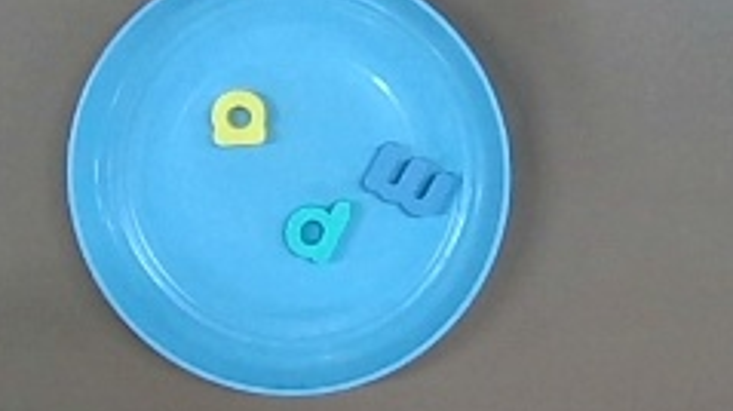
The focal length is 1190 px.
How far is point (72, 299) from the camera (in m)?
0.562
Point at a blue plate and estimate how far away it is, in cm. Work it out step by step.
Location: (173, 256)
Opposite edges: (132, 17), (447, 332)
Span in the image = √((447 − 132)² + (332 − 17)²) = 445 px
Actual span ≈ 19.8 cm
Distance = focal length × actual span / span in the image = 1190 × 19.8 / 445 = 52.9 cm
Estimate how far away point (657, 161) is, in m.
0.547
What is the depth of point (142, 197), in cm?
55.0
